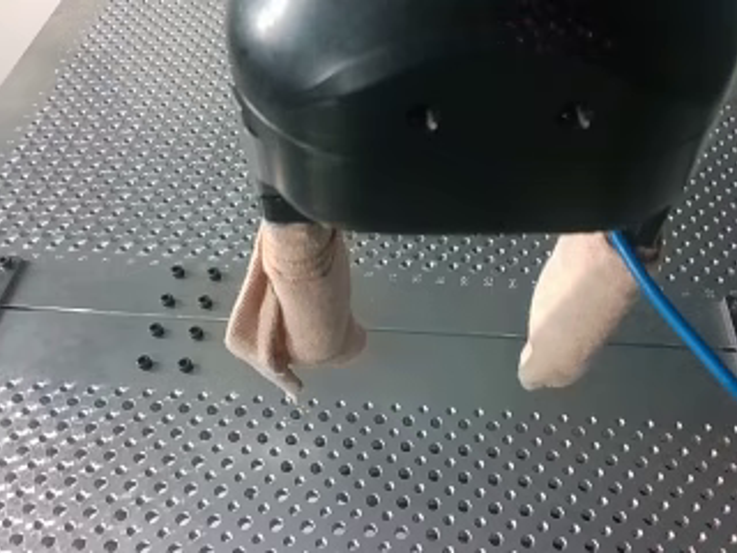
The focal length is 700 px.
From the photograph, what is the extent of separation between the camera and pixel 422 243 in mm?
605

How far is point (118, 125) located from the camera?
0.72m

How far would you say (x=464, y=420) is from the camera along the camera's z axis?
491 millimetres

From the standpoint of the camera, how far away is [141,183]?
662mm

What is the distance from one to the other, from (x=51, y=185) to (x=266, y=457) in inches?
13.96

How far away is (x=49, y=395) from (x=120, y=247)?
0.480 feet

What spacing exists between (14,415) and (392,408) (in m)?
0.27

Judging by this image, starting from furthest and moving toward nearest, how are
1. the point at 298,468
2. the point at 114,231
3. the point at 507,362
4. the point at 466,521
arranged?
the point at 114,231, the point at 507,362, the point at 298,468, the point at 466,521

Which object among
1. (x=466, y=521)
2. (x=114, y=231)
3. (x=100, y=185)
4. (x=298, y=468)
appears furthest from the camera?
(x=100, y=185)

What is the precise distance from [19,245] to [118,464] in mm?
241

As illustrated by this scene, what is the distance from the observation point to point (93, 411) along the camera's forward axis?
1.655 ft

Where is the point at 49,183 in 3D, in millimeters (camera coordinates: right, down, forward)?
(-292, -85, 665)

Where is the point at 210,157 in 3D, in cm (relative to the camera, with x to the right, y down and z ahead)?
(-15.1, -11.4, 68.5)

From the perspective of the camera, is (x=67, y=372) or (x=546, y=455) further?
(x=67, y=372)

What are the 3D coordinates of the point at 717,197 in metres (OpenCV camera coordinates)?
(0.321, -0.073, 0.634)

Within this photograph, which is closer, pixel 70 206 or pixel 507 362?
pixel 507 362

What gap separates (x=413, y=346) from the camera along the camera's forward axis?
53.3 cm

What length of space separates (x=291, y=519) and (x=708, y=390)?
1.020 feet

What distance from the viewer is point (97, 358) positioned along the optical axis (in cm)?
53.5

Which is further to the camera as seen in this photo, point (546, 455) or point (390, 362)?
point (390, 362)

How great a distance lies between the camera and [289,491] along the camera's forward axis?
46.0 cm

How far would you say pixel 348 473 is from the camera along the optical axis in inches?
18.69

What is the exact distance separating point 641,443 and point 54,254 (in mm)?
489
